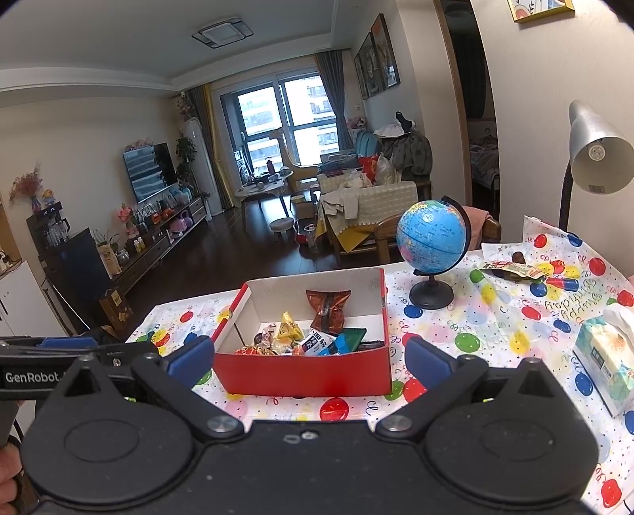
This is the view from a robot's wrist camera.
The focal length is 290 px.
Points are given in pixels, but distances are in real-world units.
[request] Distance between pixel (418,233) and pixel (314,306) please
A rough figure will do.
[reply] 24 centimetres.
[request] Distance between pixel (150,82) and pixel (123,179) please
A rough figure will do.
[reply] 161 centimetres.
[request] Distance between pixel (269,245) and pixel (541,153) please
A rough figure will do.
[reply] 273 centimetres.
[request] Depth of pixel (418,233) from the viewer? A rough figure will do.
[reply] 50 centimetres.
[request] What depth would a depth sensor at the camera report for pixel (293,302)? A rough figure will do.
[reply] 61 centimetres.
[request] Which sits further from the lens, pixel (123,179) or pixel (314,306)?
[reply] Pixel (123,179).
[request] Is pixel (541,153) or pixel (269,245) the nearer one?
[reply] Pixel (541,153).
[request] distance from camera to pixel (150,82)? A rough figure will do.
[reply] 317 centimetres.
